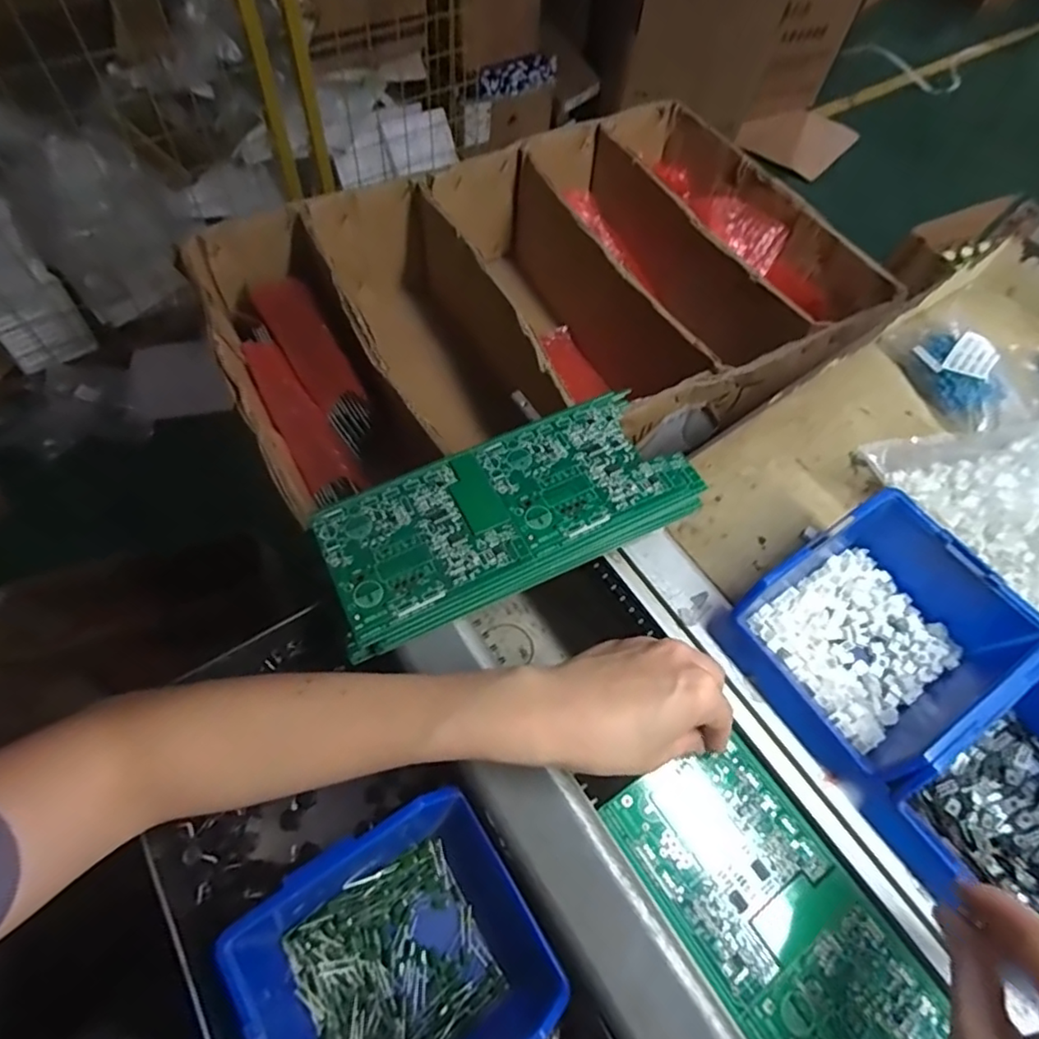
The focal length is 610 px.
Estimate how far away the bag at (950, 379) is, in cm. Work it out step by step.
Endpoints: (881, 343), (1022, 398)
Real size ≈ 11.9 cm
Size in the image = √((1022 - 881)² + (398 - 343)²) = 151 px
Distance from the camera = focal length · real size / size in the image = 610 · 11.9 / 151 = 48.1 cm
